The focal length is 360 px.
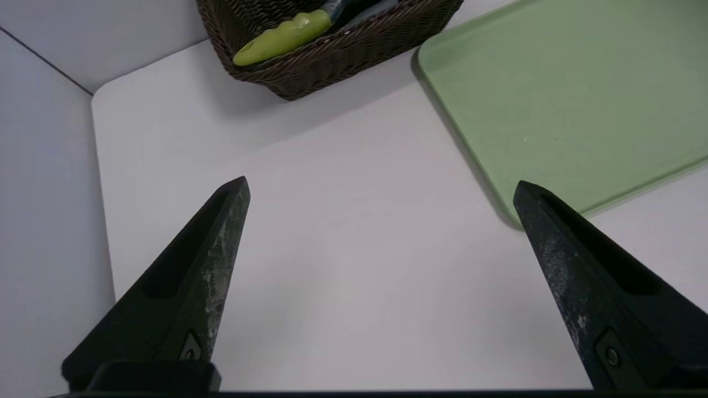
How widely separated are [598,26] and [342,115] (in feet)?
1.056

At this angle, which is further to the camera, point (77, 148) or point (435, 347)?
point (77, 148)

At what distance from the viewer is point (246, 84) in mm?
472

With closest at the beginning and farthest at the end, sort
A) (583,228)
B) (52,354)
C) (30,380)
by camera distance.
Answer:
(583,228) → (30,380) → (52,354)

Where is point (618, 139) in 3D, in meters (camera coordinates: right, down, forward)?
(0.276, -0.065, 0.368)

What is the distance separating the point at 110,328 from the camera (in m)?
0.067

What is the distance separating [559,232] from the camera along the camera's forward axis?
0.096 metres

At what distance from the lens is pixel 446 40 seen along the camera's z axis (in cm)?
44.5

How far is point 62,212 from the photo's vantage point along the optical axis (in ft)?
1.253

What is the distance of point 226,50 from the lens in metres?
0.375

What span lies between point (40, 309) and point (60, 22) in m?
0.333

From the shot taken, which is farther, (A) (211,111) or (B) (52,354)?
(A) (211,111)

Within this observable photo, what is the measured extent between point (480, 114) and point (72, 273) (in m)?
0.469

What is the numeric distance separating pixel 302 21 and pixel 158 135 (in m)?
0.245

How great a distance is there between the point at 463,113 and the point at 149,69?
1.445 ft

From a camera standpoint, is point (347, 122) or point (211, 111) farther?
point (211, 111)

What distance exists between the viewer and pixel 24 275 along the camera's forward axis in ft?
1.036

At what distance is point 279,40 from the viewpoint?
0.361 metres

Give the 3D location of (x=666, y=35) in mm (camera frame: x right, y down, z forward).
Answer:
(355, -188, 401)

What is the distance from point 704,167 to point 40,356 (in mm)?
635

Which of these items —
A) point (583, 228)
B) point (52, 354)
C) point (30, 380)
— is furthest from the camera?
point (52, 354)

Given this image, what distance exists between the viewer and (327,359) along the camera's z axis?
33.9 cm

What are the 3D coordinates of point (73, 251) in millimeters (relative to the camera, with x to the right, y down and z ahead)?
(-300, 53, 377)
